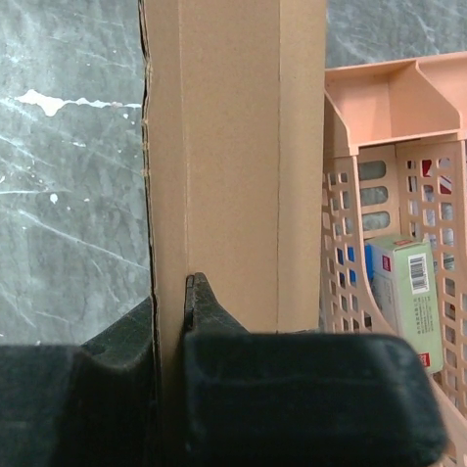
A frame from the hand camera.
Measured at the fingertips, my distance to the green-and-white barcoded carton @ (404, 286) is 0.23 metres.
